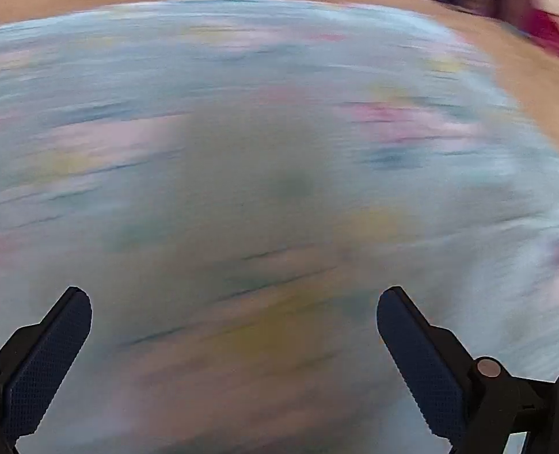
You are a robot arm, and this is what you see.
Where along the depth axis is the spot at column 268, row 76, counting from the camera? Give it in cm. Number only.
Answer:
25.7
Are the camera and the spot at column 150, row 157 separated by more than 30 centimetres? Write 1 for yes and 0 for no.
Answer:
0
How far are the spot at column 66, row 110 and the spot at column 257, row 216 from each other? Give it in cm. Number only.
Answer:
16.9
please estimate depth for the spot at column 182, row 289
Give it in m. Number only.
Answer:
0.149
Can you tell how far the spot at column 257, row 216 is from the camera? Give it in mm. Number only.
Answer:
177
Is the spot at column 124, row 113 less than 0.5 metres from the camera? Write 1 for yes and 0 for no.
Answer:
1
